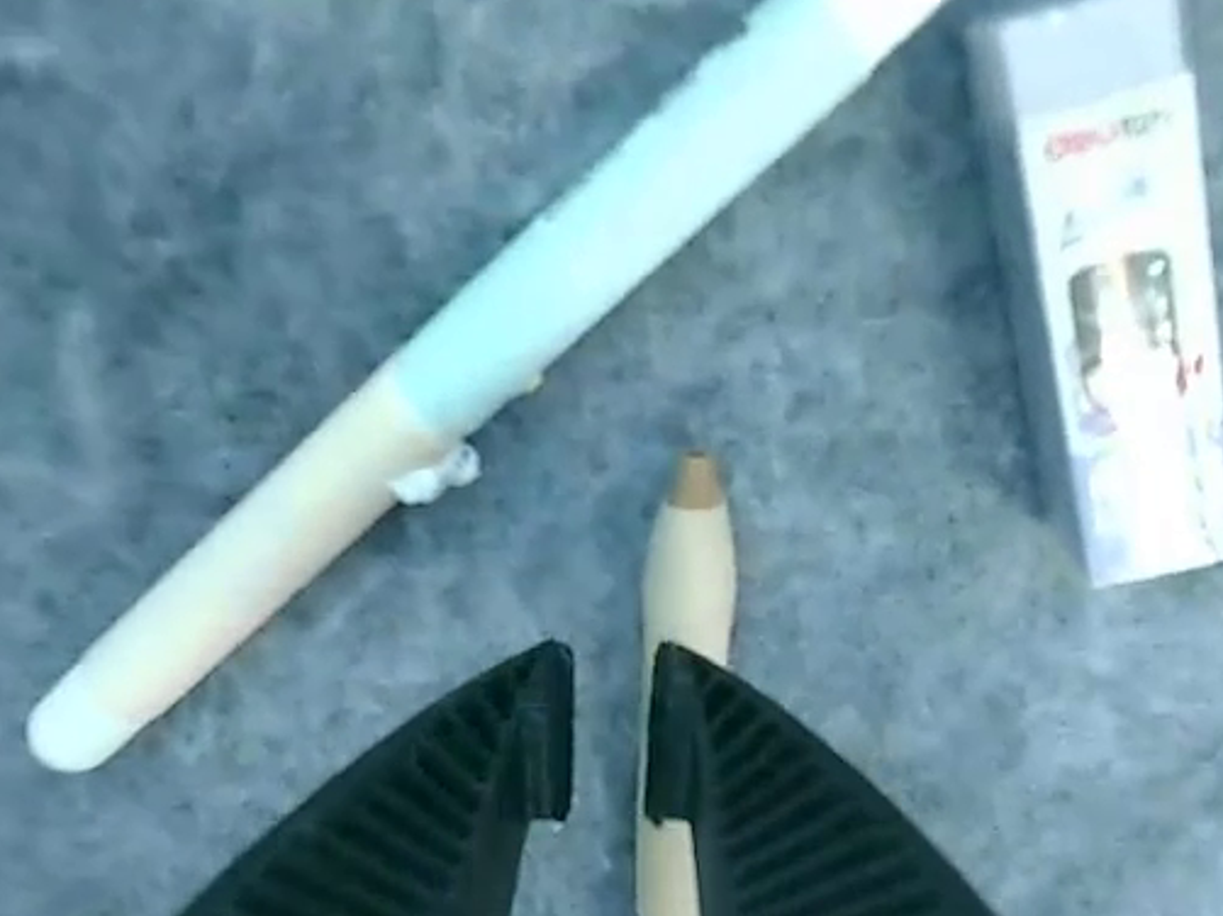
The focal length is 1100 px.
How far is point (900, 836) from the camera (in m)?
0.096
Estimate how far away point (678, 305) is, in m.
0.123
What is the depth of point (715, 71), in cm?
10.7
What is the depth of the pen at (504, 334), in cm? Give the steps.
Real size ≈ 1.2 cm
Edge pixels: (461, 290), (543, 374)
Apparent size = √((543 - 461)² + (374 - 290)²) = 117 px
Distance from the camera = focal length × real size / apparent size = 1100 × 1.2 / 117 = 11.3 cm
